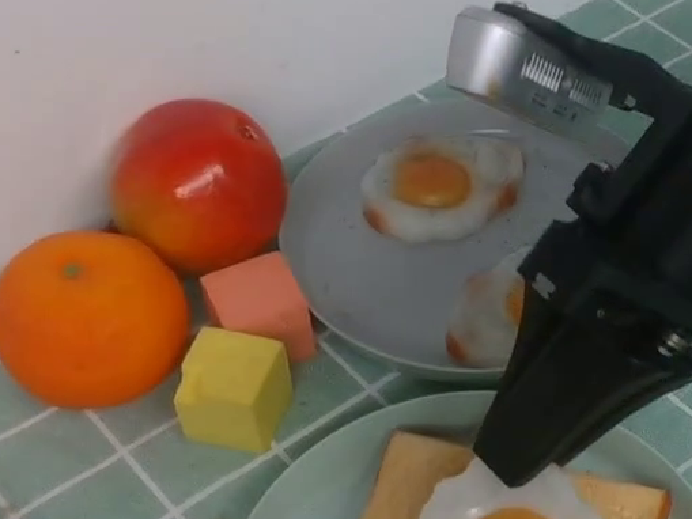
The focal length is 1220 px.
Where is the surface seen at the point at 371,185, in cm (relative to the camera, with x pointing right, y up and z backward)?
(1.3, 3.7, -62.3)

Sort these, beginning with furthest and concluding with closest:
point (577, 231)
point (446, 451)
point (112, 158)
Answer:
point (112, 158)
point (446, 451)
point (577, 231)

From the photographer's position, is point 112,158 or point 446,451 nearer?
point 446,451

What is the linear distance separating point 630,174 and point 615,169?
0.038ft

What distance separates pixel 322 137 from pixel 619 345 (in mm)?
326

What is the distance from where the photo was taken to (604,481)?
1.461 ft

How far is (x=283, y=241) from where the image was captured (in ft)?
1.944

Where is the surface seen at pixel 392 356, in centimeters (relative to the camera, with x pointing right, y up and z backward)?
(2.0, -4.2, -53.3)

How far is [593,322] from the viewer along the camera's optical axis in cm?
36.1

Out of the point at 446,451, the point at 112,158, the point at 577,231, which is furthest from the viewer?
the point at 112,158

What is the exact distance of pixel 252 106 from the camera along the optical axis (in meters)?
0.620

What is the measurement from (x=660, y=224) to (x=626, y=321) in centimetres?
3.0

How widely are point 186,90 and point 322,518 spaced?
21.9 cm

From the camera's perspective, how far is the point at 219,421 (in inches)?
19.90

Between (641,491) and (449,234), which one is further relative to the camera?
(449,234)

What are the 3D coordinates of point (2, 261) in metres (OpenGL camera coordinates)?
(-0.152, -0.002, -0.580)

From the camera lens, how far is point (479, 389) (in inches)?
21.00

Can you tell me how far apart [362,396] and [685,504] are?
0.149 m

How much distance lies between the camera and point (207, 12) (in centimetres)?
57.5

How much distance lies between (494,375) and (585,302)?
16.3cm

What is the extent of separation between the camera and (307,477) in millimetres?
486

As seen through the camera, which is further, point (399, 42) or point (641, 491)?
point (399, 42)

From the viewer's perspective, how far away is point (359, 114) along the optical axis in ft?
2.186
